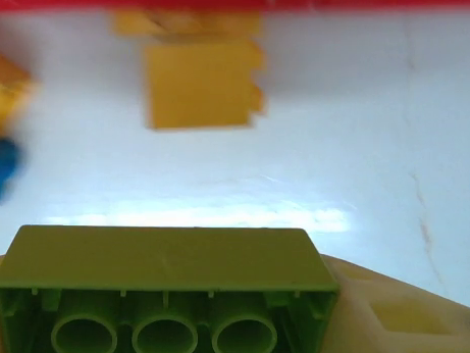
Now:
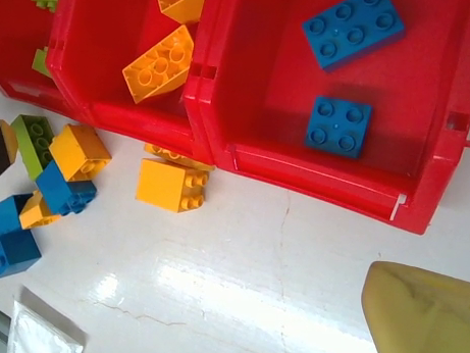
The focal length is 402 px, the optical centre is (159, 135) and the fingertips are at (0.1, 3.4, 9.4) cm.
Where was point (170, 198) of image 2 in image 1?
[227, 101]
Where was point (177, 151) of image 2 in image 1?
[216, 3]
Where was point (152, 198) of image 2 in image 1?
[188, 117]
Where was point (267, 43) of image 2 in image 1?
out of view
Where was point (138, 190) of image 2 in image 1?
[152, 110]
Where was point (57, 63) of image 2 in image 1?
out of view
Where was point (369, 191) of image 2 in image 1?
out of view
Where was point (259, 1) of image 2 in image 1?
out of view
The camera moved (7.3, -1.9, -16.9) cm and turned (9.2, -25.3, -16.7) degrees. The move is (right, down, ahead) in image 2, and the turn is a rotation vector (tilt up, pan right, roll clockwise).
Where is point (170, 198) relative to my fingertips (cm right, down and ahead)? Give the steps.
In image 1: (227, 101)
Lens distortion: small
With the camera's turn undone = (227, 101) rotated by (-9.2, 25.3, 16.7) degrees = (436, 221)
Shift in x = 436 − 170 = 266 px
Pixels from centre = 436 − 159 = 277 px
Depth = (focal length × move right − pixels from centre × move ahead) / shift = (402 × 7.3 − 277 × (-16.9)) / 266 = (2934.6 − (-4681.3)) / 266 = 7615.9 / 266 = 28.6 cm
Right of the camera = (x − centre x) × depth / focal length = (170 − 159) × 28.6 / 402 = 0.8 cm
Down from the camera = (y − centre y) × depth / focal length = (198 − 135) × 28.6 / 402 = 4.5 cm
From the fingertips = (right, down, depth) − fingertips = (0.8, 4.5, 28.6) − (0.1, 3.4, 9.4) = (0.7, 1.1, 19.2) cm
Between the fingers? no
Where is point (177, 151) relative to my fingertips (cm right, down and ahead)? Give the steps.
In image 1: (216, 3)
Lens distortion: small
With the camera's turn undone = (216, 3) rotated by (-9.2, 25.3, 16.7) degrees = (450, 106)
Shift in x = 450 − 177 = 273 px
Pixels from centre = 450 − 159 = 291 px
Depth = (focal length × move right − pixels from centre × move ahead) / shift = (402 × 7.3 − 291 × (-16.9)) / 273 = (2934.6 − (-4917.9)) / 273 = 7852.5 / 273 = 28.8 cm
Right of the camera = (x − centre x) × depth / focal length = (177 − 159) × 28.8 / 402 = 1.3 cm
Down from the camera = (y − centre y) × depth / focal length = (151 − 135) × 28.8 / 402 = 1.1 cm
From the fingertips = (right, down, depth) − fingertips = (1.3, 1.1, 28.8) − (0.1, 3.4, 9.4) = (1.2, -2.3, 19.4) cm
Between the fingers? no
